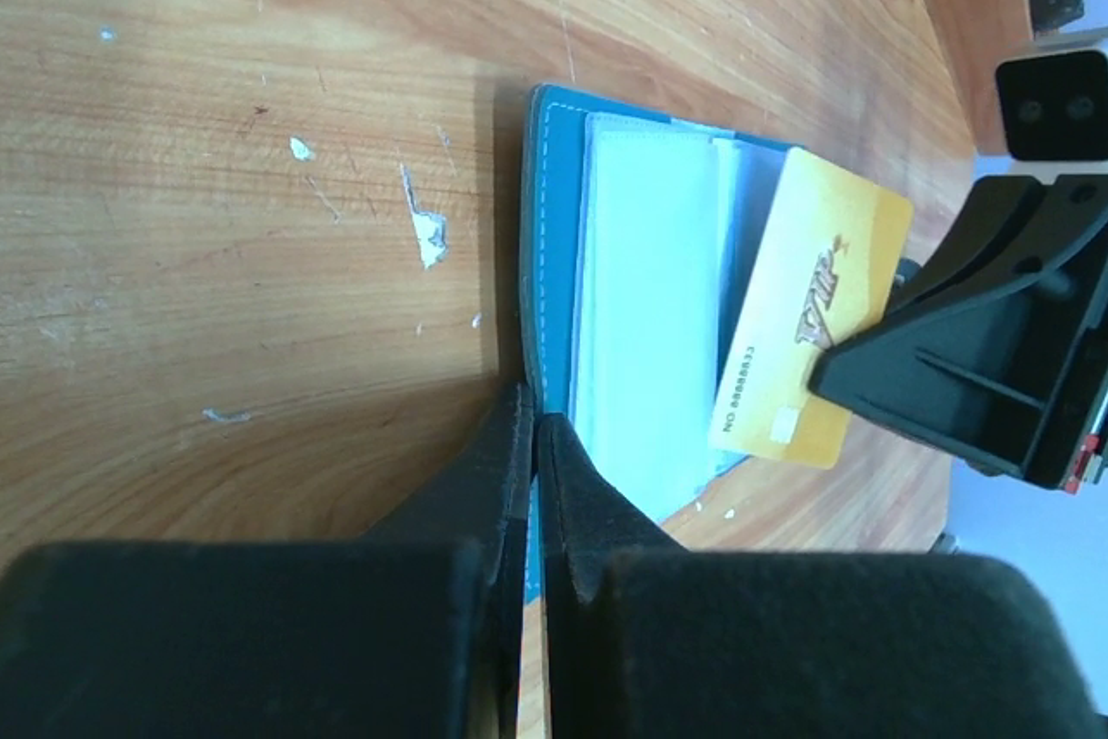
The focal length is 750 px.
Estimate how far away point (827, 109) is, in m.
0.302
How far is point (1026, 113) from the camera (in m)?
0.279
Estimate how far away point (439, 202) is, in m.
0.133
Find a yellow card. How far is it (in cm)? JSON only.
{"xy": [841, 221], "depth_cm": 21.6}
